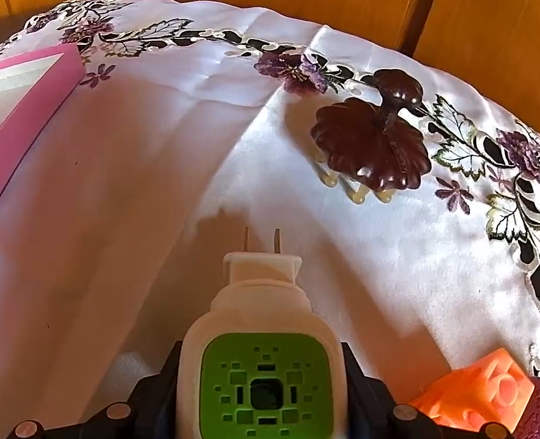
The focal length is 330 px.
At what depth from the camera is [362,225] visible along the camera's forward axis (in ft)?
0.526

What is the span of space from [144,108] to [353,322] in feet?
0.571

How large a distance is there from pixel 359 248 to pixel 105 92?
19.6 centimetres

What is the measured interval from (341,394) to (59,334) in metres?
0.114

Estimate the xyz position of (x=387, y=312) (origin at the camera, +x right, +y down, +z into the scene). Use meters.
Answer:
(0.054, 0.041, 0.136)

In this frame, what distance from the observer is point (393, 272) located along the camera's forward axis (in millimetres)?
147

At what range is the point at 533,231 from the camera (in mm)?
177

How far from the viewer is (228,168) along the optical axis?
168 mm

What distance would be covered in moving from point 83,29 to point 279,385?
381 millimetres

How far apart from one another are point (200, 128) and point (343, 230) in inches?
3.93

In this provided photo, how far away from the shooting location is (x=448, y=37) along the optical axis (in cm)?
28.8

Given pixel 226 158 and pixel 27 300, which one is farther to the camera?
pixel 226 158

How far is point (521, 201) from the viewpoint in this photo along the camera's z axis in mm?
191

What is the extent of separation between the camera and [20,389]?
93 millimetres

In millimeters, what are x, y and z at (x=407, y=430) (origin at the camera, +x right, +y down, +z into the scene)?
(35, 51, 63)

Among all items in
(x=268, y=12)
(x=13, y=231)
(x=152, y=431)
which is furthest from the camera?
(x=268, y=12)

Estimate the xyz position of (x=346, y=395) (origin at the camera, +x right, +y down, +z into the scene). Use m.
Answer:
(0.022, 0.049, 0.080)

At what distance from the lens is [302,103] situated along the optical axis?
0.208 metres

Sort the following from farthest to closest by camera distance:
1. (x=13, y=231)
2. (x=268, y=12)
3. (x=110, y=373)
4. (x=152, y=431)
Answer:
(x=268, y=12)
(x=13, y=231)
(x=110, y=373)
(x=152, y=431)

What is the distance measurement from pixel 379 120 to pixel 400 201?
4.9 centimetres

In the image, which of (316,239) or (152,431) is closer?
(152,431)

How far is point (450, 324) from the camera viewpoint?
0.445ft

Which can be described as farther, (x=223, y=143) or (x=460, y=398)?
(x=223, y=143)
